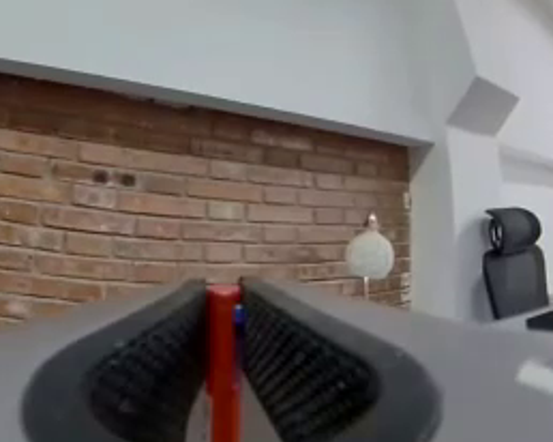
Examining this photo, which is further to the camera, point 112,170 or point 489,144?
point 489,144

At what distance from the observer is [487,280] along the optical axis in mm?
1023

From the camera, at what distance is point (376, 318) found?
9.3 centimetres

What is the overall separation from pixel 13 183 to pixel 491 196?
1657mm

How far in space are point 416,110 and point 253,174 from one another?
68.7cm

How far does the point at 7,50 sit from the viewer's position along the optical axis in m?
0.492

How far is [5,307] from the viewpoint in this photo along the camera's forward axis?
2.076 feet

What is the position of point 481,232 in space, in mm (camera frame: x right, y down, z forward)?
(788, 78, 1222)

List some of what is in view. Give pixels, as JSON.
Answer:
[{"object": "red marker", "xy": [219, 438]}]

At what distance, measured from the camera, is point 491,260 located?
105.1 centimetres

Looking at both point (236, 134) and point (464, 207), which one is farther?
point (464, 207)

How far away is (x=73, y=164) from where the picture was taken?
70.4 centimetres

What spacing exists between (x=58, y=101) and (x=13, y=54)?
18.1 centimetres

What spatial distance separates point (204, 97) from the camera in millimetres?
756

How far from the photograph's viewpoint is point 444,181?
1175mm

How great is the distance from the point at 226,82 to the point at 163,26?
0.223m

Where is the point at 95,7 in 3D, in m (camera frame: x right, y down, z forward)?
(-0.438, -0.509, 0.586)

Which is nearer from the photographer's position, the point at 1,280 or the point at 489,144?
the point at 1,280
